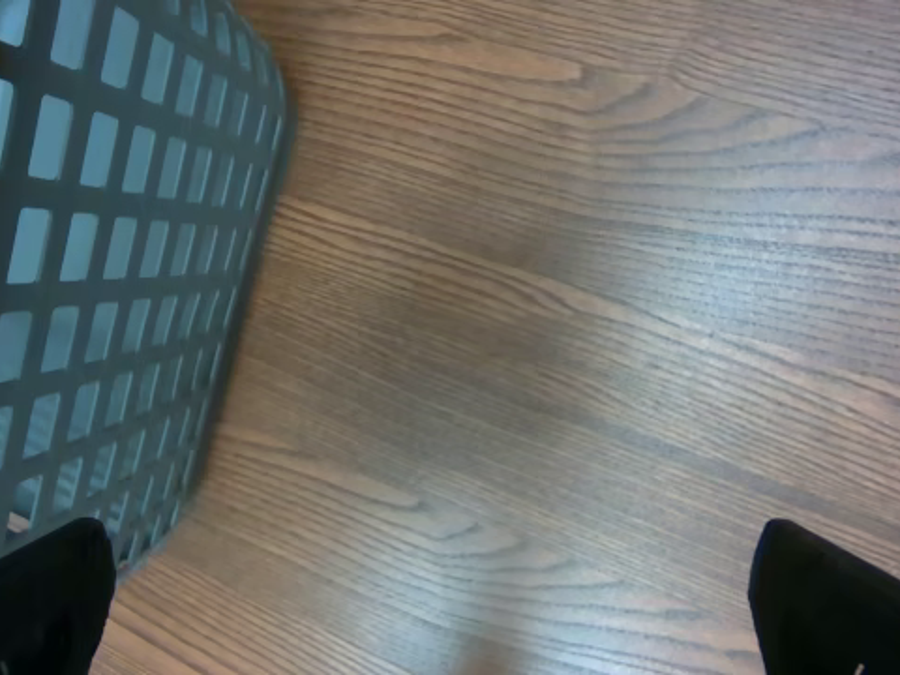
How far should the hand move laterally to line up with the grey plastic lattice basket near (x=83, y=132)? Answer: Left by 11.4 centimeters.
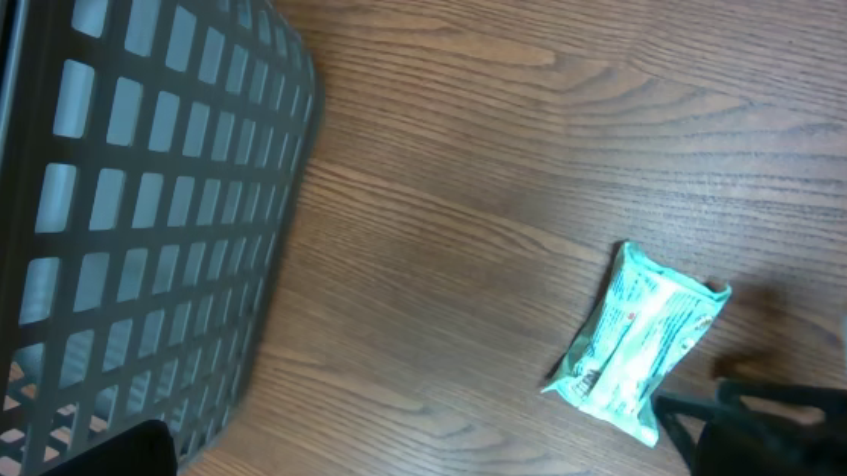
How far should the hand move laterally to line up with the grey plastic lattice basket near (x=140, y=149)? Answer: Left by 12.0 centimeters.
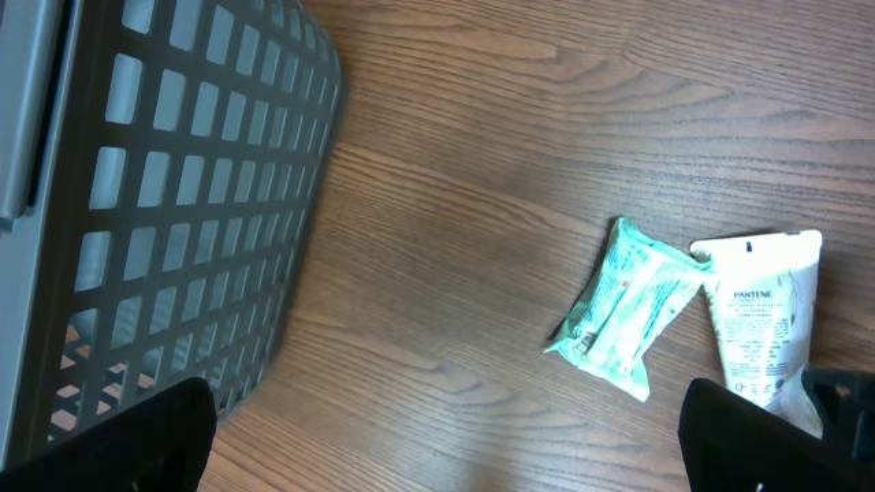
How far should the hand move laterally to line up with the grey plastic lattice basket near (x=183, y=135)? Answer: Left by 12.1 centimeters.
